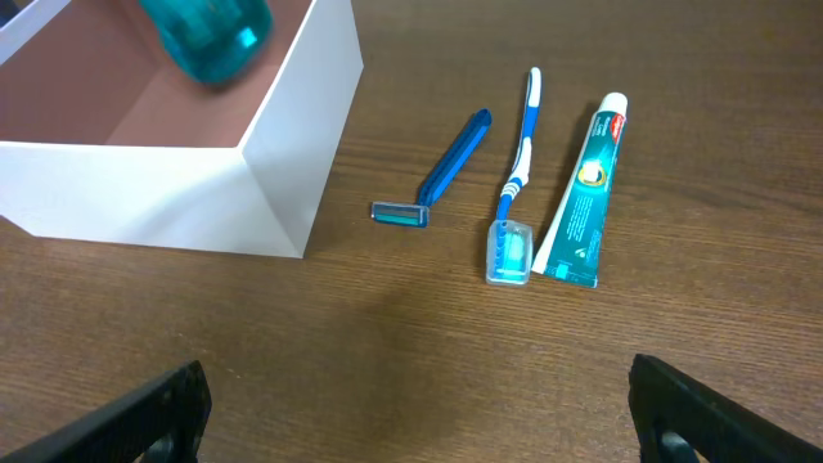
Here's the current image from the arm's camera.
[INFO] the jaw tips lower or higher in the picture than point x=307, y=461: Higher.
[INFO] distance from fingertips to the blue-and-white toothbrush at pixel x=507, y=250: 6 inches.
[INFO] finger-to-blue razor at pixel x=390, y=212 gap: 7 inches.
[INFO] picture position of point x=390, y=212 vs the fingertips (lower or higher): Higher.
